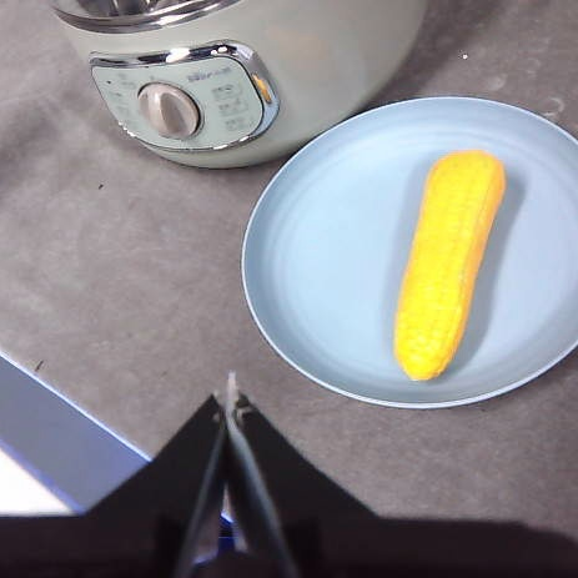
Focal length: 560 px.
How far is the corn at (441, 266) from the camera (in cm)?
31.1
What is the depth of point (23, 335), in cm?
41.6
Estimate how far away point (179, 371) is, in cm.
35.6
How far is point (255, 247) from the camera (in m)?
0.357
